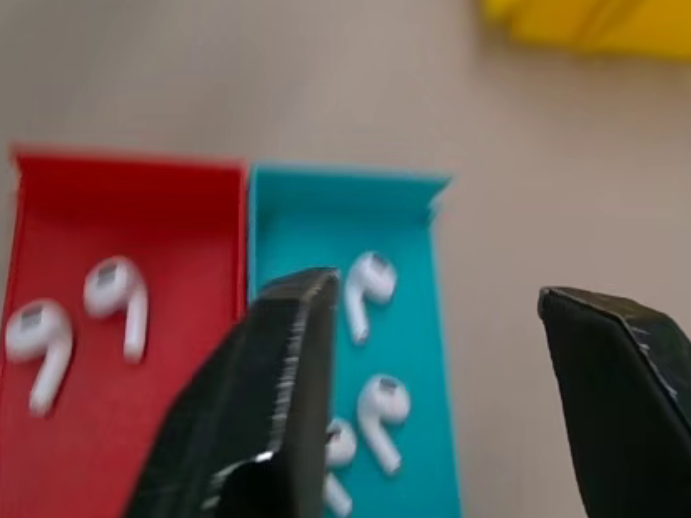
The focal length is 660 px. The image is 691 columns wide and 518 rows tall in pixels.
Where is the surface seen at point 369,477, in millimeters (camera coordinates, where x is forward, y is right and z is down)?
(214, 8, 71)

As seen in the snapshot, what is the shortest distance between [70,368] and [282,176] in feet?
0.295

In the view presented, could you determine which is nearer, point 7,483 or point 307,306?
point 307,306

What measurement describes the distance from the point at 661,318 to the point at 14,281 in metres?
0.198

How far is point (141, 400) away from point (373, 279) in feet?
0.281

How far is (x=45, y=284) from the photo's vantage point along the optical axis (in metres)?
0.216

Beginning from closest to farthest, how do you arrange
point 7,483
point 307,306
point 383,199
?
point 307,306 < point 7,483 < point 383,199

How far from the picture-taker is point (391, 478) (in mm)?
214

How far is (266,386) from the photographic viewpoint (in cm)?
6.8

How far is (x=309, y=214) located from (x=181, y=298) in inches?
2.14

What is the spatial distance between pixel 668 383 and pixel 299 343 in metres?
0.040

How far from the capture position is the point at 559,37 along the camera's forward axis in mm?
300

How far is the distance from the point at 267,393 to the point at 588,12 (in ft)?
0.906

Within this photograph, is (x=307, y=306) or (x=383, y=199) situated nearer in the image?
(x=307, y=306)

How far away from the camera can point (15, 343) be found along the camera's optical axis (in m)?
0.204

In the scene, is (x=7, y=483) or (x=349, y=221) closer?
(x=7, y=483)

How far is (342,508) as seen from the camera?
0.681ft

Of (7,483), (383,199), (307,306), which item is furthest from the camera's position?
(383,199)

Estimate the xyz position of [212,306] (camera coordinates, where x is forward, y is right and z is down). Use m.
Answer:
(0.223, -0.044, 0.016)

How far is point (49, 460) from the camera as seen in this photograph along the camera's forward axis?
0.198m

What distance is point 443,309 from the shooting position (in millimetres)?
241

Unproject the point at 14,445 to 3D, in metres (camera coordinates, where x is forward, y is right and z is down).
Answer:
(0.198, -0.096, 0.054)

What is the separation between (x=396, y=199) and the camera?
0.244m
